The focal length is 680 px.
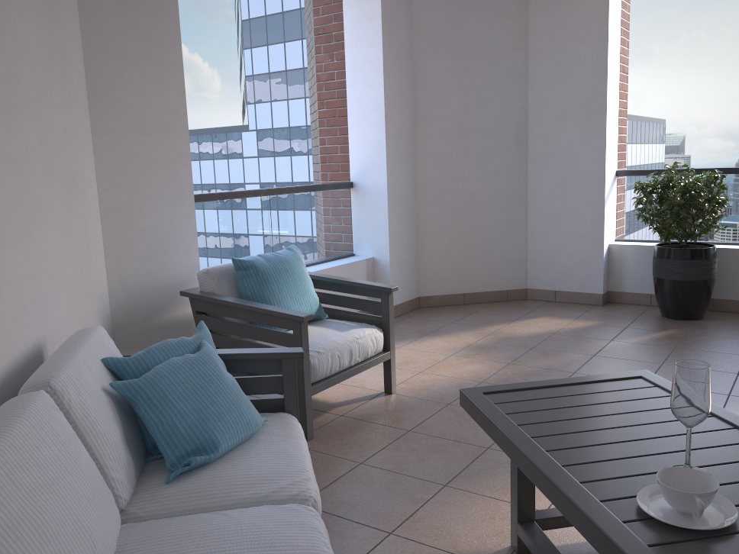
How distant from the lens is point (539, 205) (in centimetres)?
581

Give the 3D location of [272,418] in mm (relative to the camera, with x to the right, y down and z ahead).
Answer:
(-334, 487, 2321)

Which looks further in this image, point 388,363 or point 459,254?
point 459,254

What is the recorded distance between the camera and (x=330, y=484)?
2686mm

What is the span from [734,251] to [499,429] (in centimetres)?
404

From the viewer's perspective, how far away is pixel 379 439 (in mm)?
3097

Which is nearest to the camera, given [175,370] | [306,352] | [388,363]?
[175,370]

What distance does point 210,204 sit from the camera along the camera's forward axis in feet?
13.9

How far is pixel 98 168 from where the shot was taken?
10.5 feet

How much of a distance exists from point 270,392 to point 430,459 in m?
0.83

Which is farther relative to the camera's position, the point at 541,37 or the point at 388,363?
the point at 541,37

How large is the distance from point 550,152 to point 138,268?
3.65 meters

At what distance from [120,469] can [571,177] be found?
469 cm

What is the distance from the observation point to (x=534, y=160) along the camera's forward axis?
18.9 ft

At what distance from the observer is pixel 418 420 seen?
3306 millimetres

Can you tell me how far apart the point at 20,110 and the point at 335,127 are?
3.51 m

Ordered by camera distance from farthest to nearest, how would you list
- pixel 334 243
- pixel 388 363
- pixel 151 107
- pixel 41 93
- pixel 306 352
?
pixel 334 243, pixel 388 363, pixel 151 107, pixel 306 352, pixel 41 93

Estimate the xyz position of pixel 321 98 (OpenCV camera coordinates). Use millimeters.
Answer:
(-387, -1445, 5495)

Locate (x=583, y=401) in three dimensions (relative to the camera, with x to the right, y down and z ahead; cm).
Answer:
(69, 40, 218)

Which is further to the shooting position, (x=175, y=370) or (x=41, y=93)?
(x=41, y=93)

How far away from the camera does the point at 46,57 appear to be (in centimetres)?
248

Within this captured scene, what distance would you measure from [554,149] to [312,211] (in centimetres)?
213

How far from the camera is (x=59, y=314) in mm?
2406
